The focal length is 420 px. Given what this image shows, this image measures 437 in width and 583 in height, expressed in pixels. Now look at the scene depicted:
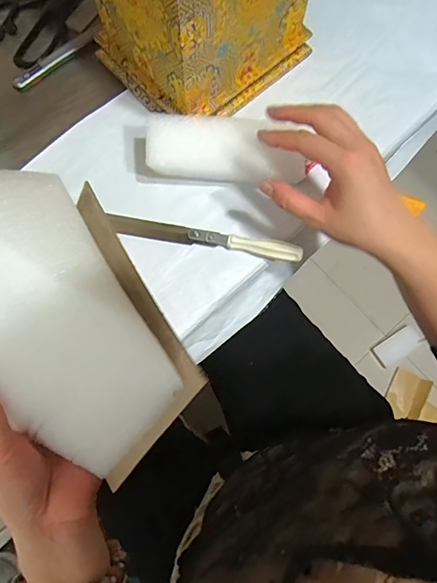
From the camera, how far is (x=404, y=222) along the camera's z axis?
352mm

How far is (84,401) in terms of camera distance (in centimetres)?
27.1

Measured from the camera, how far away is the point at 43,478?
0.297 m

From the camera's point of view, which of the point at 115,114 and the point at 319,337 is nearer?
the point at 115,114

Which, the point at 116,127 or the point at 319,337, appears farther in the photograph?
the point at 319,337

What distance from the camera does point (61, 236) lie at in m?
0.238

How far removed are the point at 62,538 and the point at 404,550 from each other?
0.736 feet

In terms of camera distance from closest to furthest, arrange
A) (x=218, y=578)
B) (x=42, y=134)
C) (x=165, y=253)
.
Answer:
(x=218, y=578) → (x=165, y=253) → (x=42, y=134)

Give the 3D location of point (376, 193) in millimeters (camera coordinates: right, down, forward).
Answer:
(129, -80, 338)

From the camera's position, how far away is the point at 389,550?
0.731 feet

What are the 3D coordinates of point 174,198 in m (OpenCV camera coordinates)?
(-0.049, -0.104, 0.464)

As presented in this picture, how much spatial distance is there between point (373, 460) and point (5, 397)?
10.13 inches

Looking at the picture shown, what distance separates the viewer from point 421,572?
205mm

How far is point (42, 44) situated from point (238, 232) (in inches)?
13.08

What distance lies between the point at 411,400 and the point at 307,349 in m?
0.663

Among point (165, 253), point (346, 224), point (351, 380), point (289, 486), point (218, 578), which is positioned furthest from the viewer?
point (351, 380)

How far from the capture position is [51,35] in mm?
504

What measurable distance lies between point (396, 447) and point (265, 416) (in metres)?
0.313

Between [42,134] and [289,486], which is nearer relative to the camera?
[289,486]

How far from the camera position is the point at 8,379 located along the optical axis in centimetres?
28.1

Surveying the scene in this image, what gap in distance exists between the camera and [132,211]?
460 mm

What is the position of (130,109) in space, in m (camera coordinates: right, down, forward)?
(-0.103, -0.213, 0.488)

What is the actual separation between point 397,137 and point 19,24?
1.619 feet
